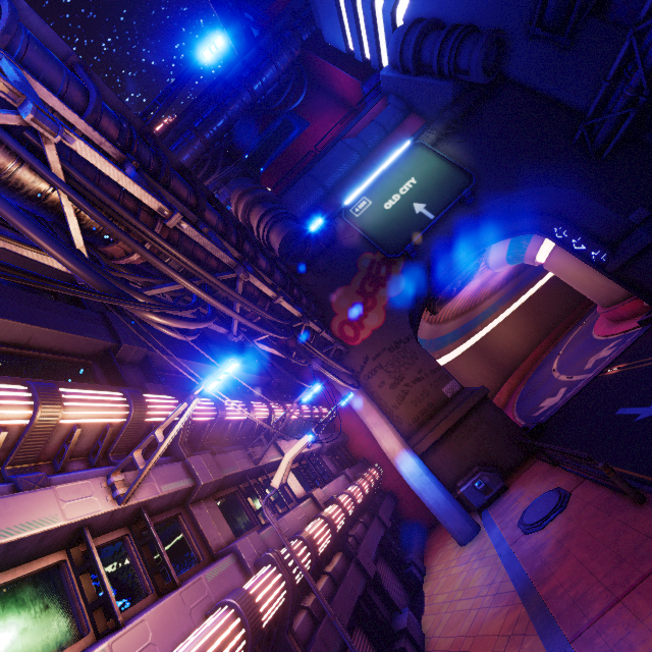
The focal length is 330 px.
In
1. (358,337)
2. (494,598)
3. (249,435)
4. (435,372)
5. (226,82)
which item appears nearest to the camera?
(494,598)

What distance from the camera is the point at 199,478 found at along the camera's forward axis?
7738 mm

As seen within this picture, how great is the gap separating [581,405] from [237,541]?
1902 centimetres

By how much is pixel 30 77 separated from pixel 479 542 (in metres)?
18.5

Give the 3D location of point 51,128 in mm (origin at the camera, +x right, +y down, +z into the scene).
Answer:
(-3639, -2612, 4320)

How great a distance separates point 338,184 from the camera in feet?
89.7

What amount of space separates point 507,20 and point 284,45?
1032 inches

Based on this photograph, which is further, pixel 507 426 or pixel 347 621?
pixel 507 426

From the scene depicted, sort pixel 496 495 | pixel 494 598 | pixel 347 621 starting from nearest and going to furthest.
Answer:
1. pixel 347 621
2. pixel 494 598
3. pixel 496 495

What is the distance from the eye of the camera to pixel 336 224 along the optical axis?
23.6 meters

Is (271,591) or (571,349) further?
(571,349)

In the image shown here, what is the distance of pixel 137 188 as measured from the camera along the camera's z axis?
19.1ft

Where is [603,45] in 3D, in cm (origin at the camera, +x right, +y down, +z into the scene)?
(1617, -1634, 1898)

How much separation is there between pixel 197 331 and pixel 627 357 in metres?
23.2

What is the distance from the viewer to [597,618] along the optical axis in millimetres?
6297

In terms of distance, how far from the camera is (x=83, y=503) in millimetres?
5344

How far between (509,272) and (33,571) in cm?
5859

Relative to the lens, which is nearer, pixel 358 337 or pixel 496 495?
pixel 496 495

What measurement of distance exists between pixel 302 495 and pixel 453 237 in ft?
62.3

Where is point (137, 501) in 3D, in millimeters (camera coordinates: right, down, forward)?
(-3560, 3310, 6141)

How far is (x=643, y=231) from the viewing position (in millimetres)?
17891

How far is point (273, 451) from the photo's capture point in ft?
39.6

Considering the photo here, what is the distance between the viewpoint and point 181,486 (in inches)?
287
